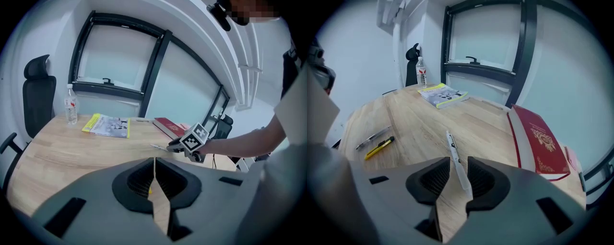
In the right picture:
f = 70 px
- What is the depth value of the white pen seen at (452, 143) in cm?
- The depth is 15.6 cm.
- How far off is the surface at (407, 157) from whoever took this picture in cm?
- Roughly 12.5 cm.
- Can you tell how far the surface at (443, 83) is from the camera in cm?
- Estimated at 100.6 cm.
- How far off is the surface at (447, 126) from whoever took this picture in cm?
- That's 20.6 cm.
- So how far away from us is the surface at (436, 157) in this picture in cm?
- I'd say 13.6 cm.
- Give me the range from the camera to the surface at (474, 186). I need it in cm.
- Its depth is about 7.9 cm.
